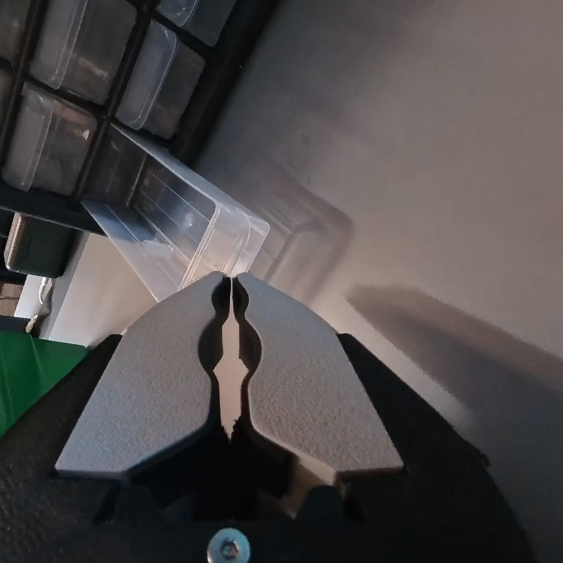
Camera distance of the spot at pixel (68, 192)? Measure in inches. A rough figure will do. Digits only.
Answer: 9
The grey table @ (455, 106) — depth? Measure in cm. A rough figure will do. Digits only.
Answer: 14
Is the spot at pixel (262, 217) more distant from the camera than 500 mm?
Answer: nope
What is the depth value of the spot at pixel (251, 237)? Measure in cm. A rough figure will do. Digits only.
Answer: 15
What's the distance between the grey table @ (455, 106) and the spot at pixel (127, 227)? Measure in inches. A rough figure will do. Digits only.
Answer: 7
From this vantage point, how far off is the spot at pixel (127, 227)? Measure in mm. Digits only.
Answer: 226
